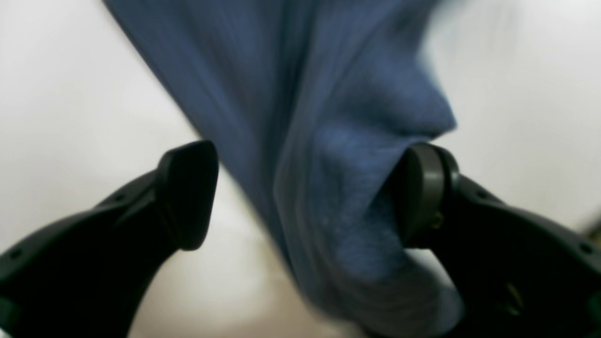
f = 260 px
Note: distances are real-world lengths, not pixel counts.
What is the direct line distance between point x=560, y=34 and point x=551, y=109? Approximately 3.2cm.
Work out how far point x=65, y=196 is from point x=545, y=54. Approximately 33.6cm.
Work out how far point x=175, y=304 is from the camera's viewpoint. Approximately 20.0cm.
Quick one: depth of point x=560, y=34? Approximately 10.8cm.
Is point x=65, y=196 nearer the camera than point x=551, y=109, or is it the reverse? Point x=551, y=109.
Please report the distance between the lens and point x=108, y=115. Approximately 18.6cm.
Say the depth of point x=545, y=54. Approximately 11.0cm.
Camera-to-point x=587, y=114 range? Approximately 10.9cm.
